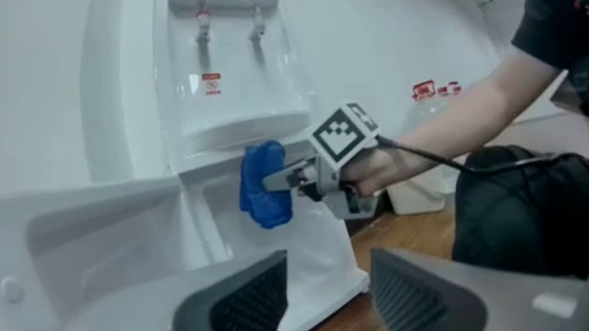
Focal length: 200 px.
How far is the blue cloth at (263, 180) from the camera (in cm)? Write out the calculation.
Physical size ≈ 14.4 cm
Edge pixels: (261, 144), (267, 229)
Size in the image = √((267 - 261)² + (229 - 144)²) = 85 px
Depth = focal length × physical size / size in the image = 200 × 14.4 / 85 = 33.9 cm
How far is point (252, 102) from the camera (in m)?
0.370
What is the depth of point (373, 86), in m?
0.951
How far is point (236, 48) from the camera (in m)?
0.364
